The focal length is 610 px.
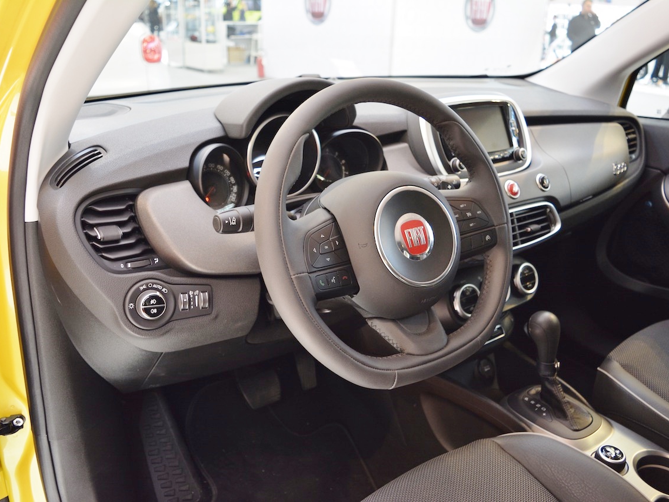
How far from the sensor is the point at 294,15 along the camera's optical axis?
21.6ft

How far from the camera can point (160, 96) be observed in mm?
1792

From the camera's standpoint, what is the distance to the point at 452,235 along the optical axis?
3.64ft

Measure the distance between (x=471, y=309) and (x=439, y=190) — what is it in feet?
1.68

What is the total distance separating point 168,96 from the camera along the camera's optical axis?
5.88 ft

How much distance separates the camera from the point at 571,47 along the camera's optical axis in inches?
97.3

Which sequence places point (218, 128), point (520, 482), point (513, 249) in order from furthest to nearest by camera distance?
point (513, 249), point (218, 128), point (520, 482)

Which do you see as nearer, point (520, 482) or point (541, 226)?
point (520, 482)

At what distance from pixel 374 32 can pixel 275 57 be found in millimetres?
1102

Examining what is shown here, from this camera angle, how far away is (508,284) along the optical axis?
1.22 metres

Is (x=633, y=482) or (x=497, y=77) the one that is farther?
(x=497, y=77)

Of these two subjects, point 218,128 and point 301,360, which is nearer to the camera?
point 218,128

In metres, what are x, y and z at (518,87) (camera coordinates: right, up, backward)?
(0.73, 0.65, -2.39)

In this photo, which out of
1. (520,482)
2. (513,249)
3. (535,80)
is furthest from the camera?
(535,80)

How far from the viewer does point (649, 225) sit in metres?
2.26

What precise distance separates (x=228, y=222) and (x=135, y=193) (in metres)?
0.21

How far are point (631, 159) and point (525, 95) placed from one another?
47 centimetres

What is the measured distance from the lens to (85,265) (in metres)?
1.16

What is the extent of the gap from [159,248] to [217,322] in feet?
0.66

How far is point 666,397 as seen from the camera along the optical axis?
1.47 meters

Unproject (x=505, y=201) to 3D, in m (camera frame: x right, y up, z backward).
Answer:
(0.36, 0.10, -1.26)

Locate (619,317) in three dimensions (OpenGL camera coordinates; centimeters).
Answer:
(110, -26, -232)

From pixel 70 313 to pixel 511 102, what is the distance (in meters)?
1.41
